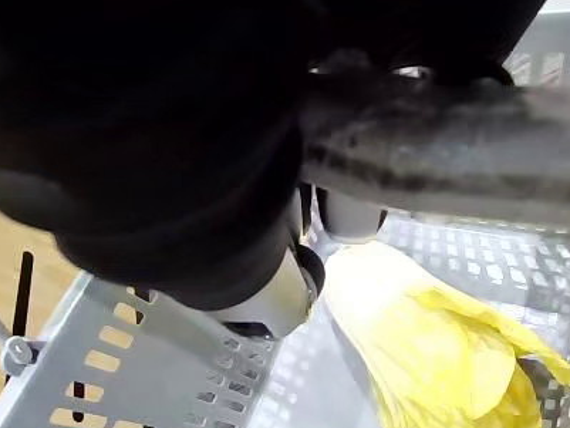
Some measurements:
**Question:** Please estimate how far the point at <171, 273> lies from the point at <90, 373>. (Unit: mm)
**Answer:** about 191 mm

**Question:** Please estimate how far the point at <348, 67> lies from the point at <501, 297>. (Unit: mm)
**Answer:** about 313 mm

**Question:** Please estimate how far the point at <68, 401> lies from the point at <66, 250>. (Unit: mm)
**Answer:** about 188 mm

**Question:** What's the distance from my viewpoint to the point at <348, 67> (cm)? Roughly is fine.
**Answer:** about 7 cm

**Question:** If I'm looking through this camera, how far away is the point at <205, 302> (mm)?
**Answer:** about 87 mm

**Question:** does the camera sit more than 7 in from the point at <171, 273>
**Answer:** no

